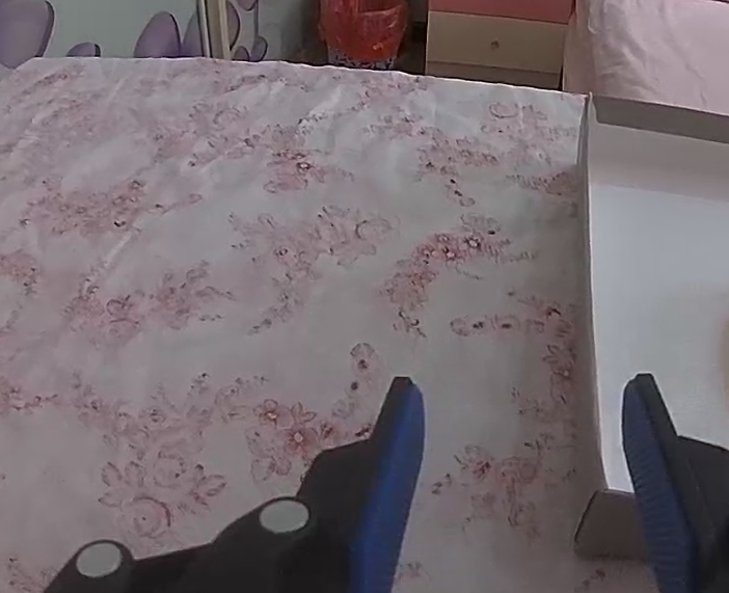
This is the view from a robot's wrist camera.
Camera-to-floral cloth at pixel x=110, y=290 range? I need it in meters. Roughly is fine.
0.24 metres

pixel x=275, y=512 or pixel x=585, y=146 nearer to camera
pixel x=275, y=512

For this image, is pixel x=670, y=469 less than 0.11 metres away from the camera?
yes

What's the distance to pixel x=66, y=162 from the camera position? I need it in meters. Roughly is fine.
0.31 metres

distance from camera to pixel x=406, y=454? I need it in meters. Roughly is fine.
0.10 metres

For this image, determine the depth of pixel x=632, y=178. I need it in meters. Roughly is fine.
0.27 metres

